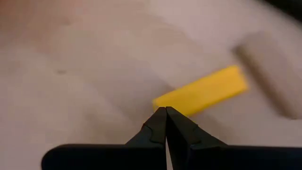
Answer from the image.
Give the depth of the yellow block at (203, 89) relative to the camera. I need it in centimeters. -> It's about 12.9 cm away.
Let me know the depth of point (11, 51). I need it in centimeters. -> Depth: 16.2 cm.
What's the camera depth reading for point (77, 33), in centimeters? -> The camera is 15.6 cm from point (77, 33).
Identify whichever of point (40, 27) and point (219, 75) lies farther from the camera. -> point (40, 27)
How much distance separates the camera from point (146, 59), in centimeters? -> Point (146, 59) sits about 14.8 cm away.
